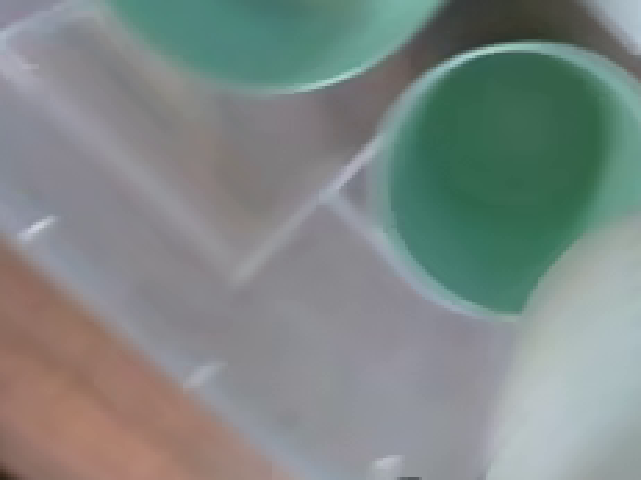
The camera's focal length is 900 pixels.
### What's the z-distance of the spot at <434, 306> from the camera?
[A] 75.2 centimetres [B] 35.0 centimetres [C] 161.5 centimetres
[B]

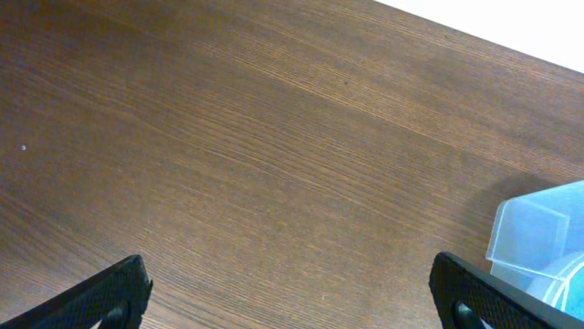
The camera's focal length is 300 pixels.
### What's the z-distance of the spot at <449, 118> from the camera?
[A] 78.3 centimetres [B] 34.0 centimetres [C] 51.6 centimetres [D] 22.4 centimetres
[B]

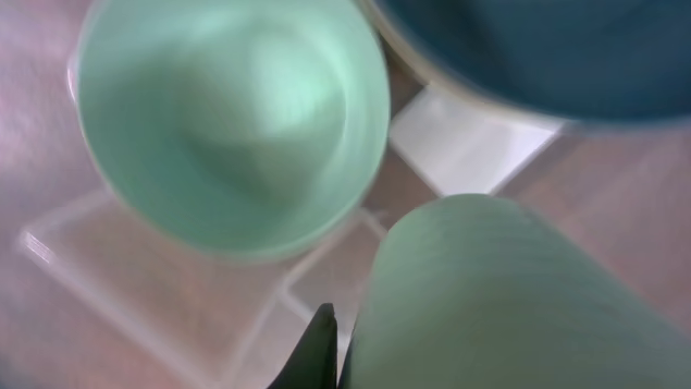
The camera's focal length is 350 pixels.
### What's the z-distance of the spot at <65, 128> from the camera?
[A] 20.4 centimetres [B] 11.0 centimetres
[A]

